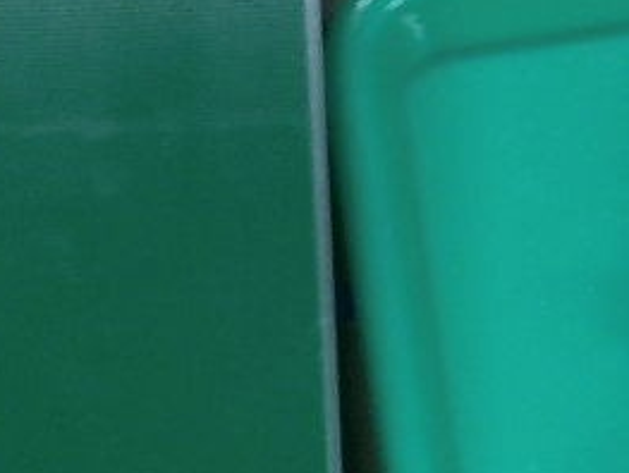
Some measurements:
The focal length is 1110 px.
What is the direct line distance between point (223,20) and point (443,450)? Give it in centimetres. Just about 12 centimetres.
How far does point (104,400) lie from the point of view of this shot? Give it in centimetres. The camera is 21 centimetres from point (104,400).
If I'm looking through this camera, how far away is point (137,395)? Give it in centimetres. That's 21 centimetres.
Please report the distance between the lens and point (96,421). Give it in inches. It's roughly 8 inches from the lens.
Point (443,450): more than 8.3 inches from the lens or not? Yes.
